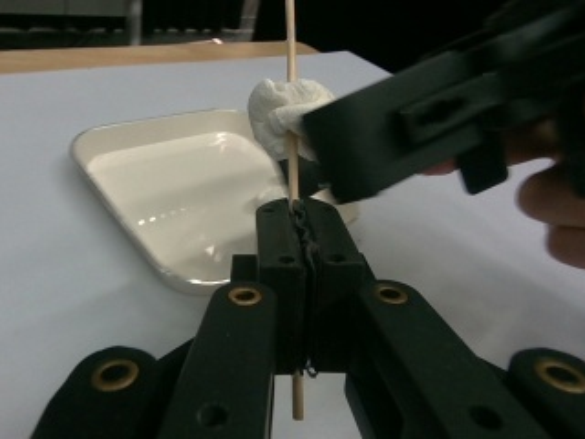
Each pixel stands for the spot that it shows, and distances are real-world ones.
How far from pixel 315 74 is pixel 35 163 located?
35.3 cm

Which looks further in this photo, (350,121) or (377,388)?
(350,121)

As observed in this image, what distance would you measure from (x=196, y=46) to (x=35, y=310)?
1.457 ft

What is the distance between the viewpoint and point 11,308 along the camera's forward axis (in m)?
0.165

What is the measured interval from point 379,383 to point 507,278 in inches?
10.06

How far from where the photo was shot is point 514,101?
9.5 cm

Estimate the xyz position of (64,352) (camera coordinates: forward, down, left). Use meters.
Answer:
(0.158, 0.056, 0.096)

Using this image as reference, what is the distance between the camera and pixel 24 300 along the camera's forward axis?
0.169m

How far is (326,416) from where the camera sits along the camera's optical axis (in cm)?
17.3

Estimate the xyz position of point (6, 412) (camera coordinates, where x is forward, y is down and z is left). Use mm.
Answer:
(135, 71, 105)

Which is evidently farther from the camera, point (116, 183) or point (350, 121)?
point (116, 183)

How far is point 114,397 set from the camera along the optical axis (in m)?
0.052

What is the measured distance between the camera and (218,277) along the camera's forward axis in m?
0.212

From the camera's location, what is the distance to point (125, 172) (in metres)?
0.253

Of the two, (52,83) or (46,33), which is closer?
(52,83)

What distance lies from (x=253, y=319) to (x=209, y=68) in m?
0.416

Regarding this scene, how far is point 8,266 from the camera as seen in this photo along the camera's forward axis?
17.9cm

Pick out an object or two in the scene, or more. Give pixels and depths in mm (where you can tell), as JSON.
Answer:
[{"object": "white tray", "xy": [170, 187], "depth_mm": 256}, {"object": "thin wooden skewer", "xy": [289, 55]}]
